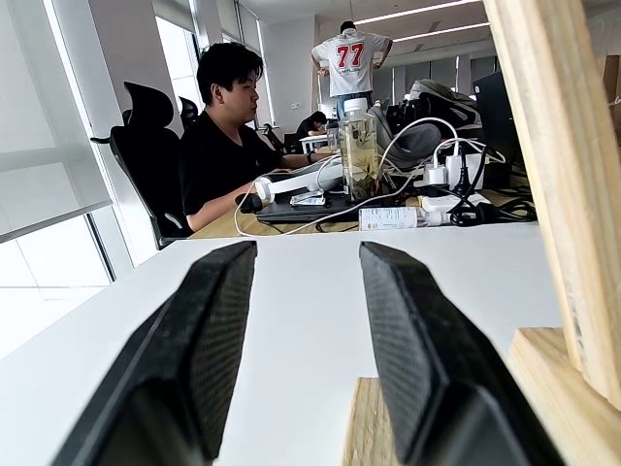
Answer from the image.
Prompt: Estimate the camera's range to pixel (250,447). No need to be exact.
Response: 18 cm

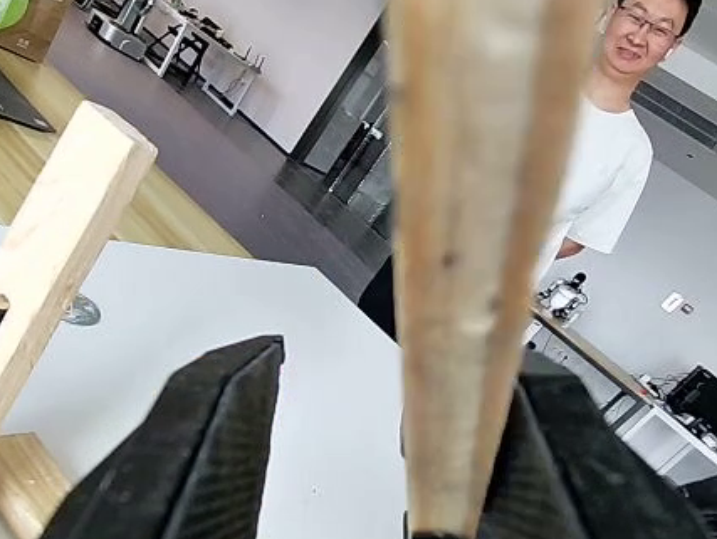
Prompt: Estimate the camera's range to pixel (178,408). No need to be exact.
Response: 7 cm

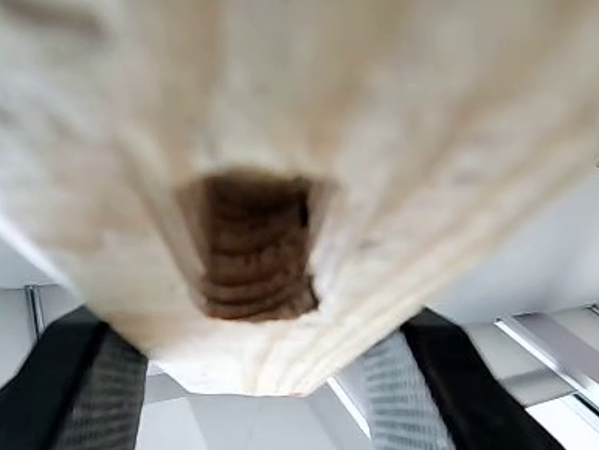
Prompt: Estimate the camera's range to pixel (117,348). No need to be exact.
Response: 7 cm

